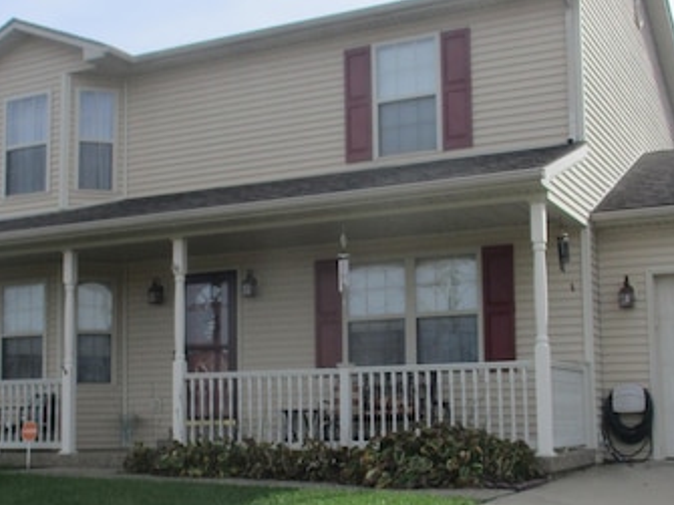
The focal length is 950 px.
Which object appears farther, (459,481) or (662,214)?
(662,214)

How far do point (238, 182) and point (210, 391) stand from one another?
126 inches

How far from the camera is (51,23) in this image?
13497mm

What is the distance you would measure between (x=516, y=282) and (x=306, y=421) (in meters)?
2.83

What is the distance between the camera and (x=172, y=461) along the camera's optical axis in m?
9.79

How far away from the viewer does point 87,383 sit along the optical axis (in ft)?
41.5

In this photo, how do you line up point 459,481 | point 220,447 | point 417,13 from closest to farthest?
point 459,481
point 220,447
point 417,13

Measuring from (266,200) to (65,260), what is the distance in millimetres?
2890

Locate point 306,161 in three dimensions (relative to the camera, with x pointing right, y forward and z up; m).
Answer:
(-0.39, 12.17, 1.14)

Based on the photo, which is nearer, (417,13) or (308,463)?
(308,463)

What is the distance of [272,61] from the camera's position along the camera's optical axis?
12.6 metres

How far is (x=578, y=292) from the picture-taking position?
10.7 m

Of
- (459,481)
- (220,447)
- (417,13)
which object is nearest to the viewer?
(459,481)

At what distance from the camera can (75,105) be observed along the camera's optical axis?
526 inches

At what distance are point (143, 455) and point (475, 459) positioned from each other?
3.80 meters

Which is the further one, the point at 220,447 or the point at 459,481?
the point at 220,447

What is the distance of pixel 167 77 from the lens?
13.3 m

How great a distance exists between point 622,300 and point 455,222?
82.2 inches

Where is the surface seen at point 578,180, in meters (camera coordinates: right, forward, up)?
(2.59, 10.36, 0.77)

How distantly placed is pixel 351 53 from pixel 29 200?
16.6ft

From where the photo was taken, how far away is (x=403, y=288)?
11289 mm

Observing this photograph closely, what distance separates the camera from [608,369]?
35.6ft

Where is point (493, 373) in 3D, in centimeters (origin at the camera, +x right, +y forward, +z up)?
(176, 1064, -136)
